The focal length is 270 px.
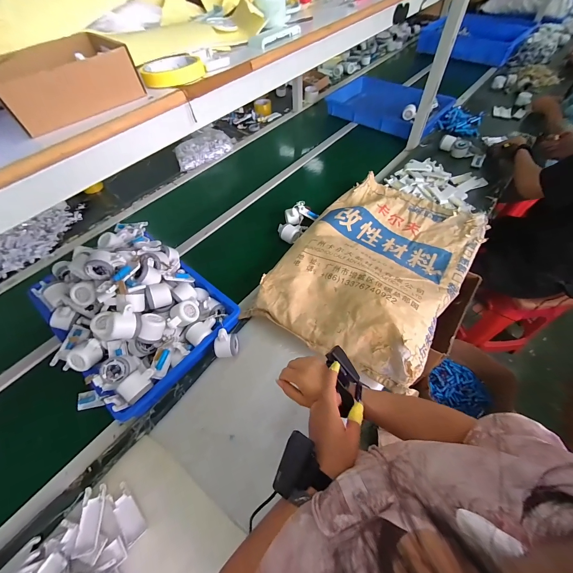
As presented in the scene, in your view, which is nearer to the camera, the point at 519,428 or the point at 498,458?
the point at 498,458

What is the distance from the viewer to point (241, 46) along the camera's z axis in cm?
48.3

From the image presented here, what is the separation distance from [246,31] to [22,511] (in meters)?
1.039

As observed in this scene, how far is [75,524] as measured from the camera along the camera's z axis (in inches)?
20.32

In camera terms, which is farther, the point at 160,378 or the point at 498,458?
the point at 160,378

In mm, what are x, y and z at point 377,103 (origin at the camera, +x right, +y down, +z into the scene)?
(484, -977, 1419)

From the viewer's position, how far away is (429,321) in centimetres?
65.6

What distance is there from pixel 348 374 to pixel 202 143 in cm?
121.6

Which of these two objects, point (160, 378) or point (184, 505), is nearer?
point (184, 505)

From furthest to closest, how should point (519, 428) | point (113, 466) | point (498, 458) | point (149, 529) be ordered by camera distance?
1. point (113, 466)
2. point (149, 529)
3. point (519, 428)
4. point (498, 458)

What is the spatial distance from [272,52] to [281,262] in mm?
463

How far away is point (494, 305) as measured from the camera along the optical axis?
1.175m

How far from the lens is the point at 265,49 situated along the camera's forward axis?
1.535ft

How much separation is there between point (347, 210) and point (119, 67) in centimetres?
71.0

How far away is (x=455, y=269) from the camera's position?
79.9 cm

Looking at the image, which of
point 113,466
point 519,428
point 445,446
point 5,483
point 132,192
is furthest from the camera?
point 132,192

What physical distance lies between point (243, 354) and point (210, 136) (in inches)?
42.24

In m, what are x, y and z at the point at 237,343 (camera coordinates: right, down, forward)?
(-0.131, 0.153, 0.712)

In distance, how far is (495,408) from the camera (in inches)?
48.41

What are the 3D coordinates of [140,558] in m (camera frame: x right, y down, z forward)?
(-0.267, 0.499, 0.487)

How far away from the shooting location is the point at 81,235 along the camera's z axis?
1.010 metres

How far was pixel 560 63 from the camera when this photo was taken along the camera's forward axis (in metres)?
1.603

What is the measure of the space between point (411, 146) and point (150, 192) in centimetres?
115.4
